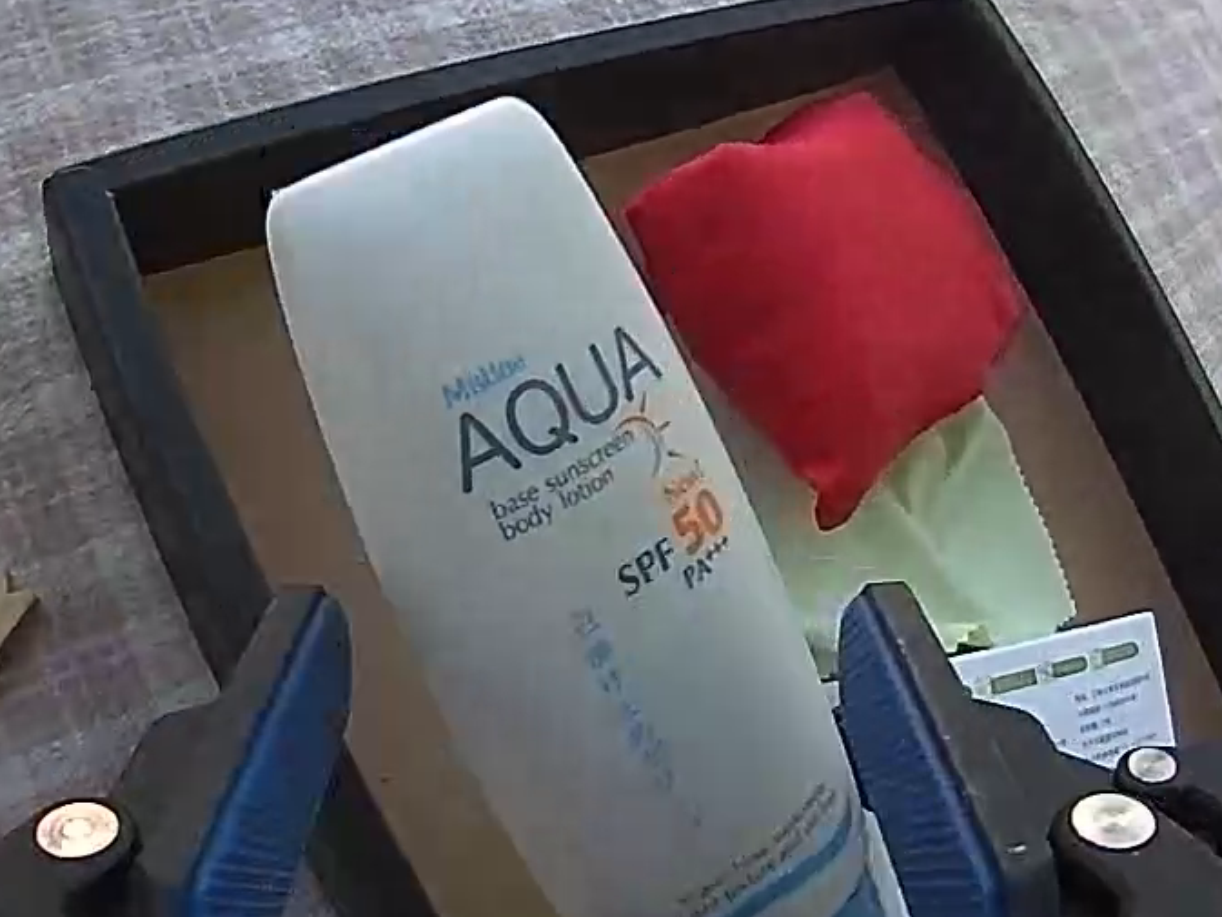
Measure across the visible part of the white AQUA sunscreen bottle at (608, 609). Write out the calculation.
Actual size: about 4.4 cm
Edges: (432, 687), (766, 540)
Size in the image = sqrt((766 - 432)^2 + (687 - 540)^2) = 365 px
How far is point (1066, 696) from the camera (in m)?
0.279
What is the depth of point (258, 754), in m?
0.089
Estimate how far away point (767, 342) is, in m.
0.283
